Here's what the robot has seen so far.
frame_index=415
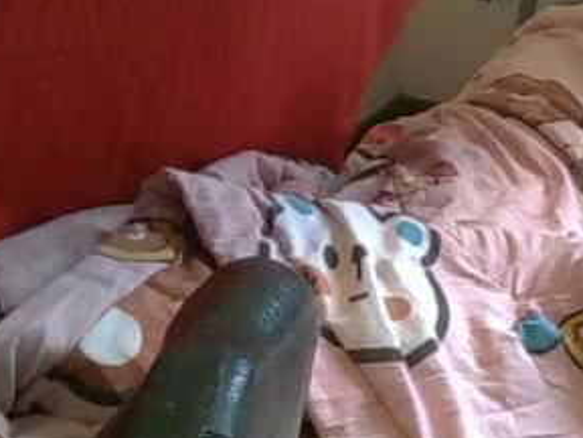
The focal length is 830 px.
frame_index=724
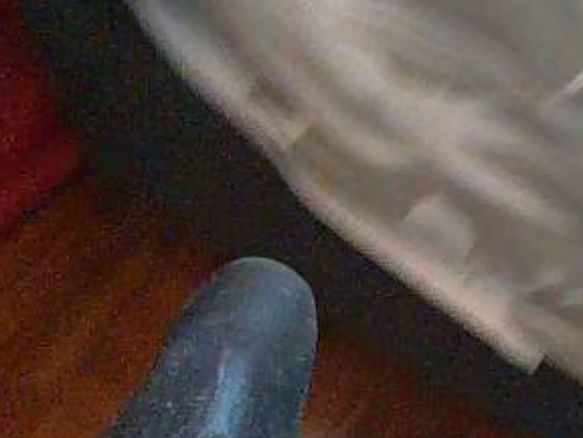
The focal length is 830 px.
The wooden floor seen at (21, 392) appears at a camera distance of 562 mm.
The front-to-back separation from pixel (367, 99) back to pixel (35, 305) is 284 mm.
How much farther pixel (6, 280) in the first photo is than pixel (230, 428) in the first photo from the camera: 517 mm.
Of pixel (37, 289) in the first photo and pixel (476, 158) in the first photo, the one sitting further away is pixel (476, 158) in the first photo.
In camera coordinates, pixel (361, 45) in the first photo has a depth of 861 mm.
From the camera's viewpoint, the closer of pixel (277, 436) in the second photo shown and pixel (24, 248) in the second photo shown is pixel (277, 436) in the second photo shown.
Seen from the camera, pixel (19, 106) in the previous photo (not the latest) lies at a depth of 542 mm.
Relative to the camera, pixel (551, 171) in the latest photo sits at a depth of 283 mm.
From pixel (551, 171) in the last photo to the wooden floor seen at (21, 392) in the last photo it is 408 mm.
